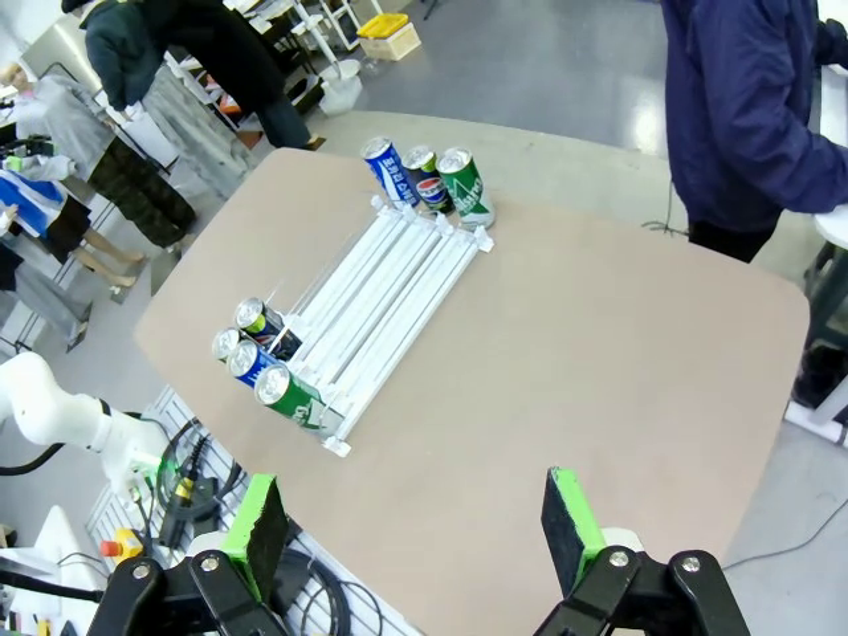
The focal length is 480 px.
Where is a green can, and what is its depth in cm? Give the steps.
Pixel: (281, 390)
Edges: (288, 418), (308, 385)
Span in the image = √((308 - 288)² + (418 - 385)²) = 39 px
Actual span ≈ 4.8 cm
Distance from the camera = focal length · actual span / span in the image = 480 · 4.8 / 39 = 59.1 cm
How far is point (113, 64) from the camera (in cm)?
147.0
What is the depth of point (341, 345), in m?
0.722
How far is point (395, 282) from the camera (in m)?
0.740
